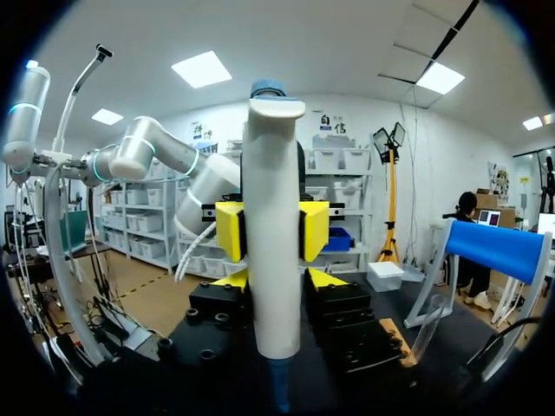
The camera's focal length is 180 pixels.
Measured from the camera, pixel x=139, y=281 is 168 cm away.
The vector from pixel x=153, y=95 to pixel x=361, y=204 has a length of 347 cm.
distance from pixel x=139, y=281 to pixel x=312, y=140 is roughly 302 cm
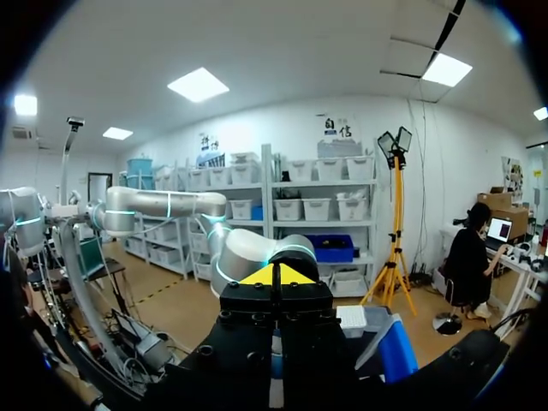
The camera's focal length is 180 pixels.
Measured from the camera, pixel x=199, y=270 is 224 cm away.
The vector from pixel x=190, y=72 to pixel x=233, y=196 has a length of 177 cm.
distance from pixel x=431, y=236 to pixel x=199, y=270 is roughly 330 cm
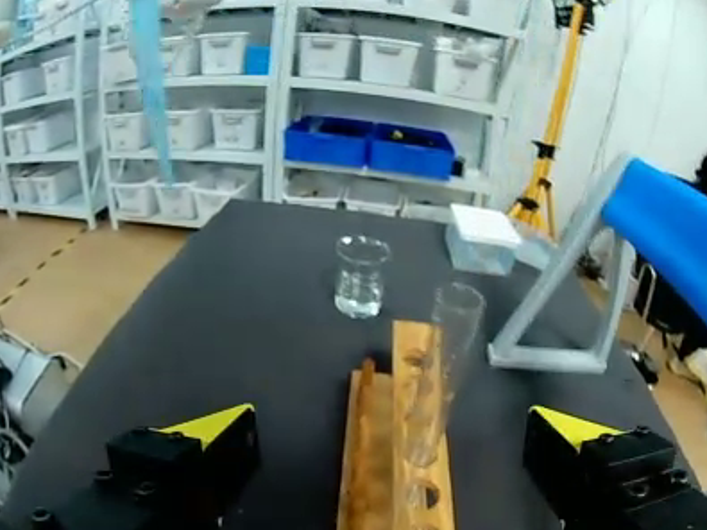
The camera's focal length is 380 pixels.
Measured from the camera, pixel x=389, y=70 is 164 cm away.
The vector from pixel x=378, y=452 to pixel x=489, y=9 has a length of 189 cm.
distance from pixel x=154, y=247 to pixel x=614, y=61 is roughly 314 cm
